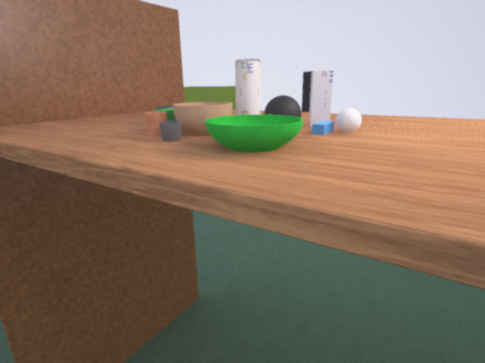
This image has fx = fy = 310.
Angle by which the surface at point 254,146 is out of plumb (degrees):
51 deg
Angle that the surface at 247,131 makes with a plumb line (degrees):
13 deg
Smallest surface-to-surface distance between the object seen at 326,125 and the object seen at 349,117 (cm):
0.7 centimeters
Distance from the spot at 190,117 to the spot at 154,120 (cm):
6.7 centimeters
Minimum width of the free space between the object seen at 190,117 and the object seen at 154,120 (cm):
1.4 centimeters
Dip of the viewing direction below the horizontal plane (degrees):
18 deg
